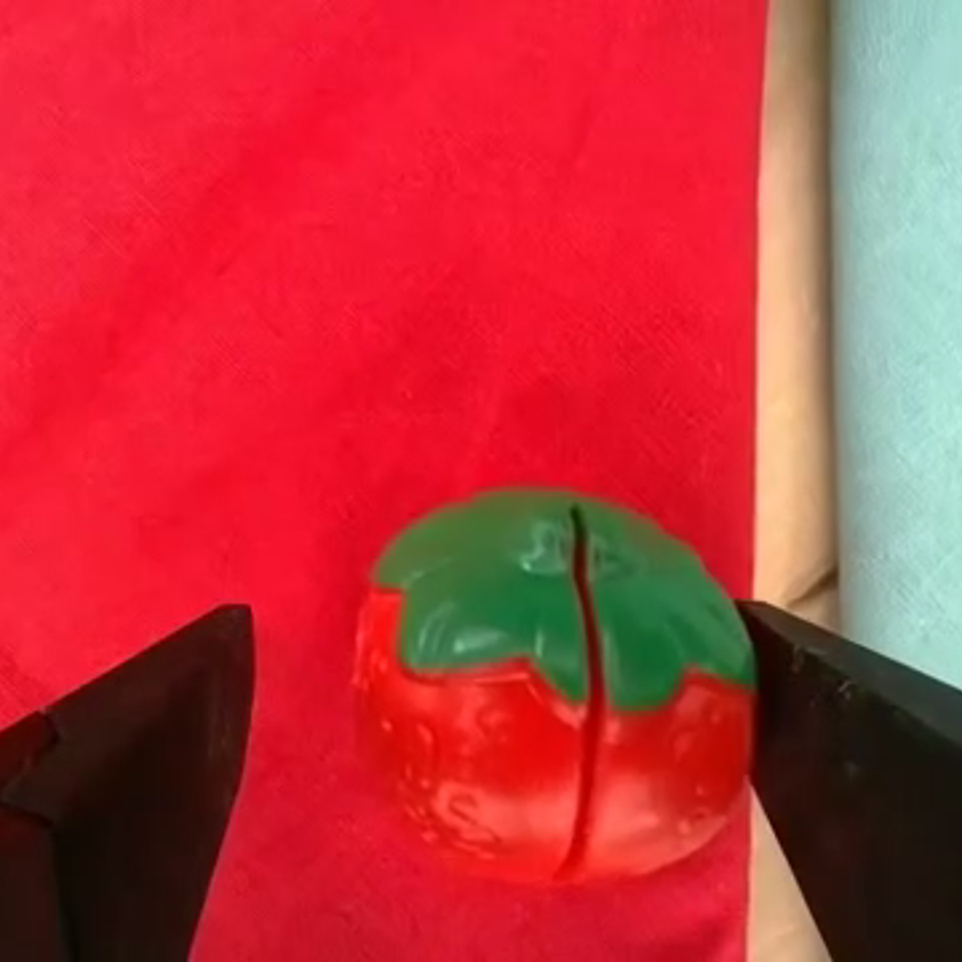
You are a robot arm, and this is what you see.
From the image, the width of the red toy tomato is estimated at 4.0 cm.
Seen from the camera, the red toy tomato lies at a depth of 8.2 cm.
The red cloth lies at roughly 12.0 cm from the camera.
